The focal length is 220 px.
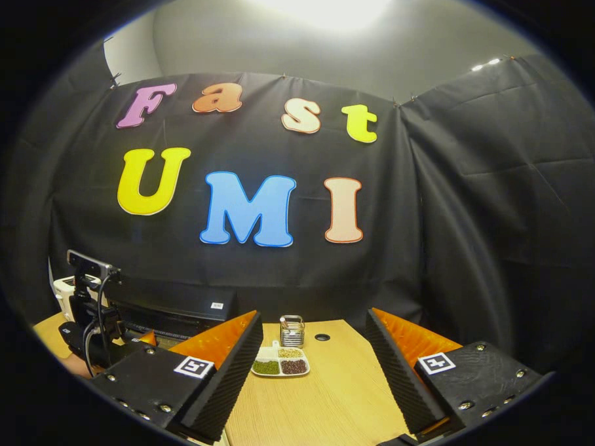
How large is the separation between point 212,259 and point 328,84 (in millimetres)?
1081

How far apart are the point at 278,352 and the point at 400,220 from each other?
0.736 metres

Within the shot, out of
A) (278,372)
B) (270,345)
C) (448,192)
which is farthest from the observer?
(448,192)

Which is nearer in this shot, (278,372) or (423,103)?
(278,372)

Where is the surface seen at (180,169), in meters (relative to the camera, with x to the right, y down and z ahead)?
(-0.448, -0.229, 0.690)

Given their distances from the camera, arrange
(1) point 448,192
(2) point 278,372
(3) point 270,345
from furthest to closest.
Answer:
(1) point 448,192
(3) point 270,345
(2) point 278,372

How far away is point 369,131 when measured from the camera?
2.856 ft

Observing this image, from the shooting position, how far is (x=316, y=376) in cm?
38.2

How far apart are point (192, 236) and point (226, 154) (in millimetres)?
364

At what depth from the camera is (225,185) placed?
0.713m

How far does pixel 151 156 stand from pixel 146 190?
17.0cm

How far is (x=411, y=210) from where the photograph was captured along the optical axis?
84.3 centimetres

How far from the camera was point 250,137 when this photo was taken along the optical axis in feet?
2.468

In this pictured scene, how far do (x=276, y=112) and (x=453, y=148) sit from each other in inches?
31.48

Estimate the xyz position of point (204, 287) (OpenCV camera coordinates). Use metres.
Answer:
(-0.322, 0.250, 0.642)

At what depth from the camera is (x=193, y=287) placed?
629mm

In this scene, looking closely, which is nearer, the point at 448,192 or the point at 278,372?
the point at 278,372

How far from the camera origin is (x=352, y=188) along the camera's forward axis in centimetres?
80.3

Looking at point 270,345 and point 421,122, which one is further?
point 421,122

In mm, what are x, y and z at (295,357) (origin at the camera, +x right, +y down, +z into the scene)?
(-13, 405, 454)

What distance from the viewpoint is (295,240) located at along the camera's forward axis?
0.735m

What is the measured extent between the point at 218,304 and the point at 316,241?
0.411 metres

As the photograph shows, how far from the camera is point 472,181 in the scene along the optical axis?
24.26 inches
